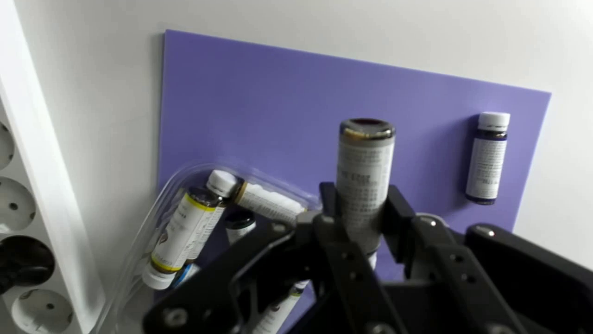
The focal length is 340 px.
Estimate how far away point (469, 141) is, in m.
0.30
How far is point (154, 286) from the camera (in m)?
0.24
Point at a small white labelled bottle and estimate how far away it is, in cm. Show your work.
Location: (488, 150)
Edges: (480, 203), (495, 112)
Span in pixels = sqrt((495 - 480)**2 + (203 - 112)**2) = 92 px
Physical span ~ 7.7 cm
Depth = focal length * physical span / span in pixels = 340 * 7.7 / 92 = 28.5 cm
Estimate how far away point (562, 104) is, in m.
0.30
